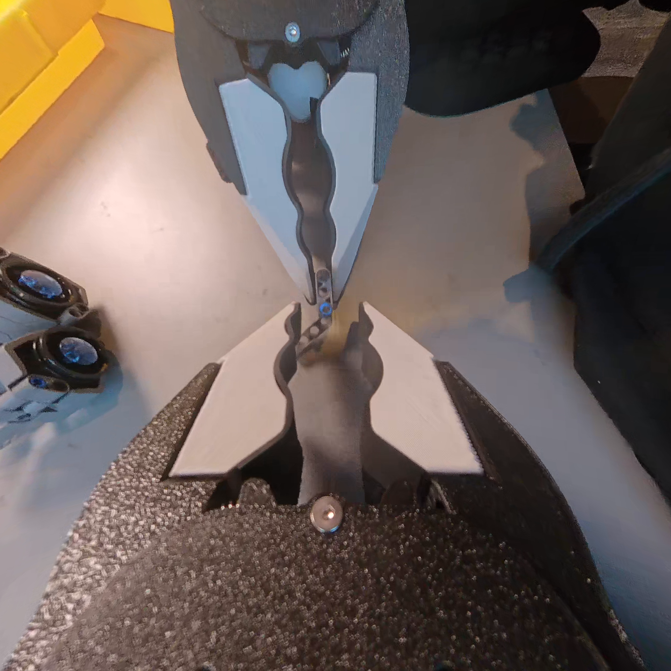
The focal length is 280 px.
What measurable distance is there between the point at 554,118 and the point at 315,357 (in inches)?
10.31

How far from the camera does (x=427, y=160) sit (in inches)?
8.12

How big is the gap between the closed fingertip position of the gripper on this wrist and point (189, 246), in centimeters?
11.0

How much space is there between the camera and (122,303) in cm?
17.2

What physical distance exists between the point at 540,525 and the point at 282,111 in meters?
0.16

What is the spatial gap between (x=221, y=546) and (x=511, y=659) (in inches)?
1.75

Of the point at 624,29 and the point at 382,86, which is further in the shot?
the point at 624,29

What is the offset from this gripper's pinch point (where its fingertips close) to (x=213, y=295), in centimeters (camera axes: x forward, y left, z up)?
(2.2, 7.6, 1.1)

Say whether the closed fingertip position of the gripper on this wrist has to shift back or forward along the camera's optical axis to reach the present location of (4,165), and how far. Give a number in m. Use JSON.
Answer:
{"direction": "forward", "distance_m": 0.049}

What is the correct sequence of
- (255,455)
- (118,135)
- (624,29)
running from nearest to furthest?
(255,455) < (118,135) < (624,29)

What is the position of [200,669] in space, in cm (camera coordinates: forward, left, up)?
(3.6, 1.8, -4.3)

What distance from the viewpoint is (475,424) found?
0.07 meters

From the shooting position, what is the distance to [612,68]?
1.21 m

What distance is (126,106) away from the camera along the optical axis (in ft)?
0.72

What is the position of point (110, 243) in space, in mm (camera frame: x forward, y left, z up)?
(184, 147, 60)

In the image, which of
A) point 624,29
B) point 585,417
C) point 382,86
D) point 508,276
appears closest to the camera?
point 382,86

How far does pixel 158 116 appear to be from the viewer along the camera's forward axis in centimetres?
21.6

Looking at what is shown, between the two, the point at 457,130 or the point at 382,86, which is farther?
the point at 457,130

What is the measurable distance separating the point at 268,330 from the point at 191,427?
0.05 meters

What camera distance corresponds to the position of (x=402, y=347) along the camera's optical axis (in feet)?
0.34

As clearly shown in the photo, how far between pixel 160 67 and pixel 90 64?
5.8 cm

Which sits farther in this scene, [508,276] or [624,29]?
[624,29]

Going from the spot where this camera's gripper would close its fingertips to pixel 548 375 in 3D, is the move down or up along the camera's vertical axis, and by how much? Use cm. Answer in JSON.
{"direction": "down", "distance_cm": 3.7}

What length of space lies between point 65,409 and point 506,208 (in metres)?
0.28

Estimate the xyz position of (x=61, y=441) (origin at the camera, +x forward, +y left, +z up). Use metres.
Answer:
(0.149, 0.145, -0.056)

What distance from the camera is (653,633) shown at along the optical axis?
127mm

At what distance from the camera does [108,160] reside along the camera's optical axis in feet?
0.67
